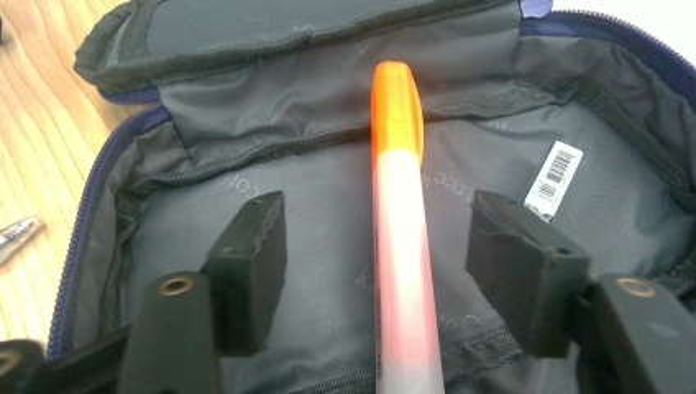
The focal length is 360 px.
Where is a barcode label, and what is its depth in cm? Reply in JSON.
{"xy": [552, 183], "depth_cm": 12.2}
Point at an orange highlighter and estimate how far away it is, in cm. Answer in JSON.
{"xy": [409, 365], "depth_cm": 8.3}
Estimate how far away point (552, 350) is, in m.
0.071
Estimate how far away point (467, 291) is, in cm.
12.1
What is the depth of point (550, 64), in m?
0.155
